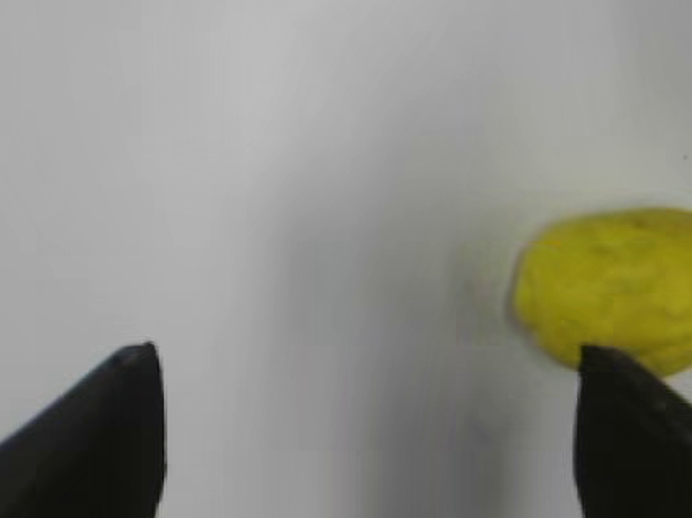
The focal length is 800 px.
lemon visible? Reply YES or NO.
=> YES
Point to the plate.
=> not in frame
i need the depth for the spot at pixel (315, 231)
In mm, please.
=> ~337 mm
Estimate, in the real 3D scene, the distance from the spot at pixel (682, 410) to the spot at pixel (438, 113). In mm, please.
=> ~239 mm
